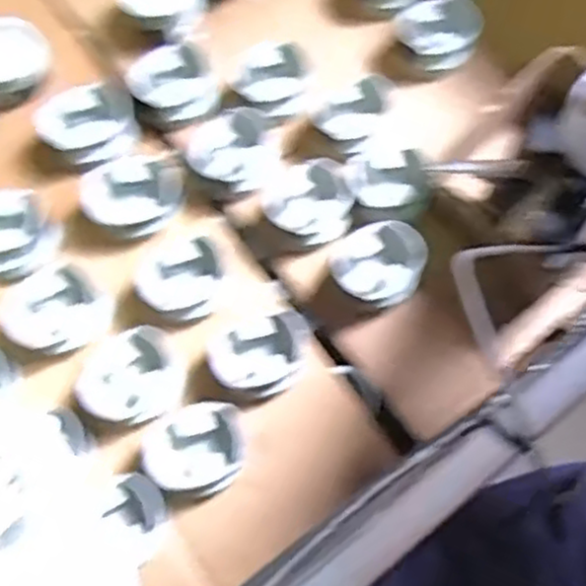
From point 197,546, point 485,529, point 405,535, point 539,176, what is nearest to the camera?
point 405,535

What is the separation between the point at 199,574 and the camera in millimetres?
644

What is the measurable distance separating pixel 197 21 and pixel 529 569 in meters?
0.620

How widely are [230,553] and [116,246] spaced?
298mm

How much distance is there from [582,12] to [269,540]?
0.614 meters

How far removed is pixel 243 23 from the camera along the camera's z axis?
806 mm

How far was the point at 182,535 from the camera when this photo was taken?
0.652 metres

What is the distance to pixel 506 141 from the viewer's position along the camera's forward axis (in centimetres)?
75.6

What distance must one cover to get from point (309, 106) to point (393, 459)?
348mm

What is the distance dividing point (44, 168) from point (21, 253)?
4.29 inches

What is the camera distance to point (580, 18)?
0.765 meters

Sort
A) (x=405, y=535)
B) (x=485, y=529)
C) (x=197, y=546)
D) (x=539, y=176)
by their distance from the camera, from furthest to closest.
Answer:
1. (x=539, y=176)
2. (x=197, y=546)
3. (x=485, y=529)
4. (x=405, y=535)

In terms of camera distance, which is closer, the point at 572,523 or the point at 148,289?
the point at 572,523

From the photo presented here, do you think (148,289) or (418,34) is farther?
(418,34)

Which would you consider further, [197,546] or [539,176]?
[539,176]

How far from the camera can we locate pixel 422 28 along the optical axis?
75.8 cm

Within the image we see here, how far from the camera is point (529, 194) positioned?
0.716 metres

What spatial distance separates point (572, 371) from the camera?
0.349m

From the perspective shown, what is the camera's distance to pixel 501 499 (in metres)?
0.395

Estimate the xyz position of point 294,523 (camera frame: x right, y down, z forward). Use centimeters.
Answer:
(0.2, 20.1, 66.6)

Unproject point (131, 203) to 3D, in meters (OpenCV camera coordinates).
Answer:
(-0.151, -0.084, 0.701)

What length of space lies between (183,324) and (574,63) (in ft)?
1.461

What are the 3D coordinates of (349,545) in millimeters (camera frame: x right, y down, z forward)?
(25, 108, 327)
